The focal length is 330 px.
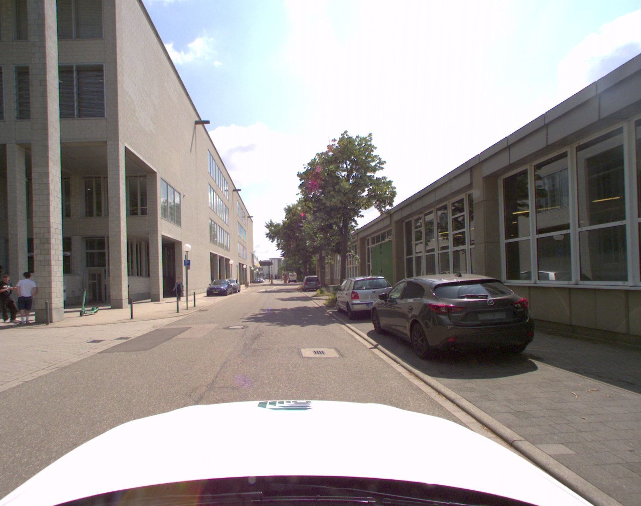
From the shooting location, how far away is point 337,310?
46.0 feet

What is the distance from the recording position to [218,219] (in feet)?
146

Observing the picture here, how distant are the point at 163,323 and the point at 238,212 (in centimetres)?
5804

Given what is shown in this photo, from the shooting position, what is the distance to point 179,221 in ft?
89.6

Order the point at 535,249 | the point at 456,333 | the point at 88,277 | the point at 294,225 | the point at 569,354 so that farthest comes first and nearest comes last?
the point at 294,225, the point at 88,277, the point at 535,249, the point at 569,354, the point at 456,333

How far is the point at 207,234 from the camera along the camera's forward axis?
123 feet

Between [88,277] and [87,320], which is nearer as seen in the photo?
[87,320]

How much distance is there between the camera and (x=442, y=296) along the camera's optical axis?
18.8 ft

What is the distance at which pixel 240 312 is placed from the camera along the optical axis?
1467cm

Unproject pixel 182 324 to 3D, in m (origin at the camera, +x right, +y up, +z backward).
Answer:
(-5.10, -2.57, -11.39)

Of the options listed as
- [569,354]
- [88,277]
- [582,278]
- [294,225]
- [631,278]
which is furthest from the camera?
[294,225]

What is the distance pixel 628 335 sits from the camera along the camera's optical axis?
6.83m

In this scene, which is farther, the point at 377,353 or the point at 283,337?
the point at 283,337

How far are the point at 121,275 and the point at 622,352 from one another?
1868cm

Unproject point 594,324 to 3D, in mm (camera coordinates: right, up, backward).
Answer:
(5546, -1490, -7463)

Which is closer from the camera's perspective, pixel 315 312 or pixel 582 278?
pixel 582 278

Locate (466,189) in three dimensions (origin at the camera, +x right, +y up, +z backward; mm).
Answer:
(4902, 2111, -12245)

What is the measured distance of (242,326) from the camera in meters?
10.0

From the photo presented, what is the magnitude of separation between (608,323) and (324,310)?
986cm

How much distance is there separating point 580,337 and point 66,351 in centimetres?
1128

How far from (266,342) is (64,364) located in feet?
13.6

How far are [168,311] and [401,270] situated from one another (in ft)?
39.6

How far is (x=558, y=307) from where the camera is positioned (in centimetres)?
835
